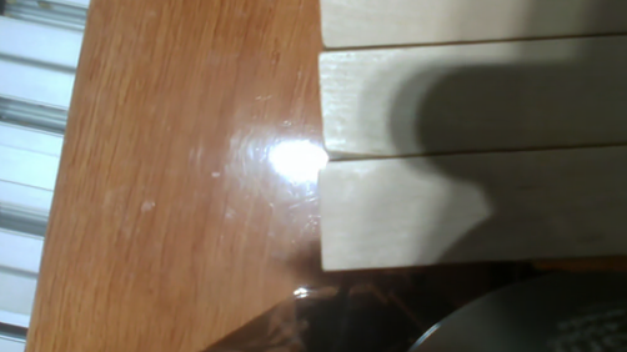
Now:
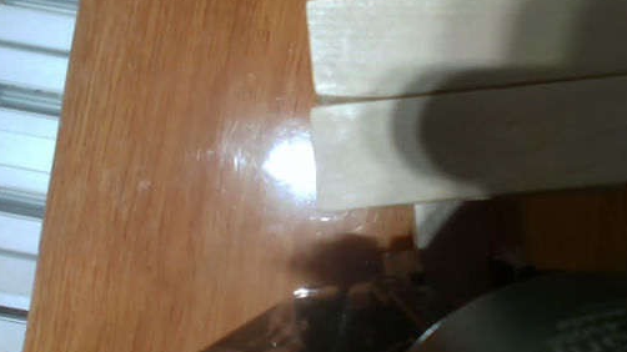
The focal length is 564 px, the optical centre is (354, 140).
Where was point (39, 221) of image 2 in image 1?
[40, 239]
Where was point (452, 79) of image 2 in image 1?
[465, 140]
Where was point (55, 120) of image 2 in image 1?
[59, 137]
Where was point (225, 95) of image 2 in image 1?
[231, 118]
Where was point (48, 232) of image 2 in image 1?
[49, 251]
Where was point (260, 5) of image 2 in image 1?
[270, 27]
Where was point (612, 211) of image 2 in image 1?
hidden
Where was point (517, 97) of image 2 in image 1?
[532, 162]
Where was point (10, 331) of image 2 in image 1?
[8, 350]
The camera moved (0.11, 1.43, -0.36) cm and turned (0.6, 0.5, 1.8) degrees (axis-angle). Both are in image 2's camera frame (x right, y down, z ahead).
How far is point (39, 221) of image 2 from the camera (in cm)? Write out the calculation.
In image 1: (40, 239)
Lens distortion: small
Without the rotation = (40, 239) rotated by (-0.6, -0.5, -1.8) degrees = (36, 256)
Parallax in y = 256 - 221 = 35 px
Pixels from centre = 256 - 140 = 116 px
Depth = (focal length * move down - pixels from centre * move ahead) / parallax = (564 * 1.43 - 116 * (-0.36)) / 35 = (806.52 - (-41.76)) / 35 = 848.28 / 35 = 24.2 cm
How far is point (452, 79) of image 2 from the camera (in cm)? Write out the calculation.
In image 1: (465, 140)
Lens distortion: small
Without the rotation = (465, 140) rotated by (-0.6, -0.5, -1.8) degrees = (460, 142)
Parallax in y = 142 - 79 = 63 px
Pixels from centre = 142 - 140 = 2 px
Depth = (focal length * move down - pixels from centre * move ahead) / parallax = (564 * 1.43 - 2 * (-0.36)) / 63 = (806.52 - (-0.72)) / 63 = 807.24 / 63 = 12.8 cm
